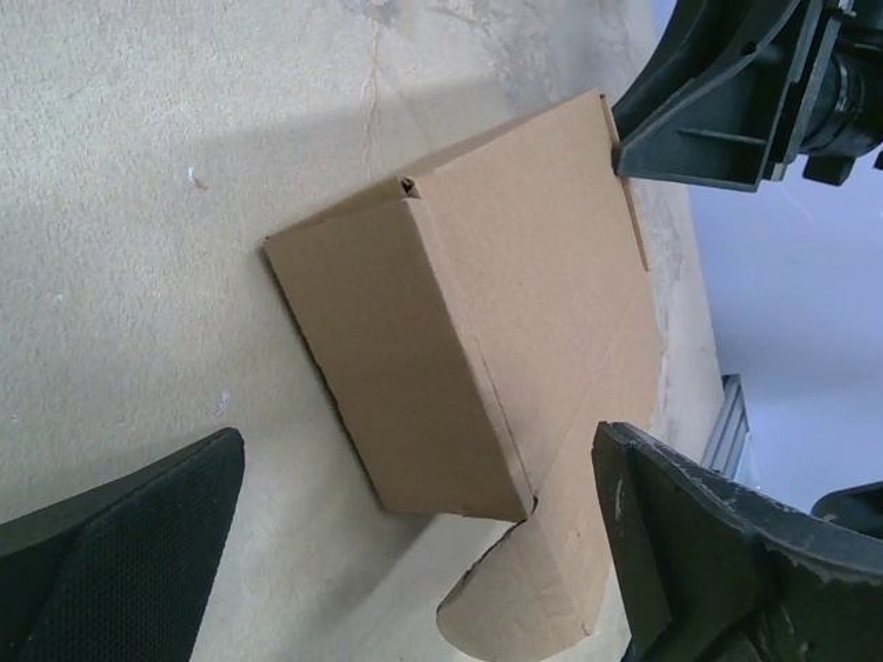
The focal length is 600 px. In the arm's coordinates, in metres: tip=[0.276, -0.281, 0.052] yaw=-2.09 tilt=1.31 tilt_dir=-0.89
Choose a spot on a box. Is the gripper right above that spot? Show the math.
Box: at (467, 283)
Going straight down, the gripper lands at: (309, 442)
Gap right in the picture ≈ -0.003 m
Gap up in the picture ≈ 0.035 m
Picture right, in the arm's axes = (cos(yaw), sin(yaw)) = (cos(-2.09), sin(-2.09)) = (-0.496, -0.868)
Picture up, in the arm's axes = (-sin(yaw), cos(yaw)) = (0.868, -0.496)
Move = gap right × picture right + gap up × picture up = -0.003 × (-0.496, -0.868) + 0.035 × (0.868, -0.496) = (0.032, -0.015) m
New position = tip + move = (0.276, -0.281) + (0.032, -0.015) = (0.308, -0.296) m
Distance to move = √(0.032² + (-0.015)²) = 0.035 m
Lined up (within 0.02 m)? 0.035 ≥ 0.02, so no
